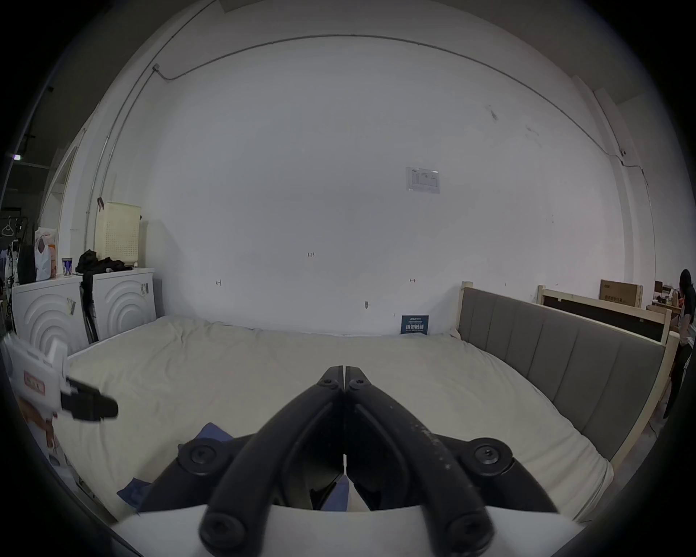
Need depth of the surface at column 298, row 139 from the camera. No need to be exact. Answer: 1.13m
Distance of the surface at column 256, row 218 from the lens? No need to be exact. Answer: 1.17m
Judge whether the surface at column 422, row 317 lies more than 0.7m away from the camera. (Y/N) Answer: Y
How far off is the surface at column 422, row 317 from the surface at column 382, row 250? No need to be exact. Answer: 0.49m
